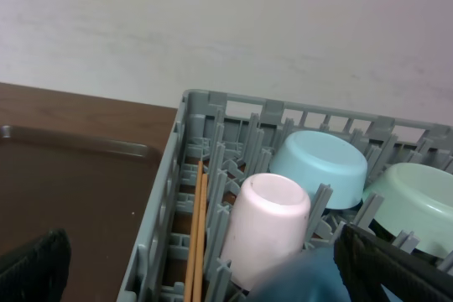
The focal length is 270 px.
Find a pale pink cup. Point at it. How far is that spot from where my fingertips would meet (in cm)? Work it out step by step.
Where the fingertips would meet: pixel (197, 249), depth: about 9.5 cm
Pale pink cup: pixel (264, 238), depth: about 21.0 cm
Ahead = object depth - fingertip depth = 21.0 - 9.5 = 11.5 cm
Right of the fingertips: about 5.2 cm
Down from the fingertips: about 3.4 cm
Distance = sqrt(ahead^2 + right^2 + down^2) = sqrt(11.5^2 + 5.2^2 + 3.4^2) = 13.1 cm
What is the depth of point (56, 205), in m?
0.324
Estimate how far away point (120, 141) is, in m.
0.446
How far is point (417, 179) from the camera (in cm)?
29.3
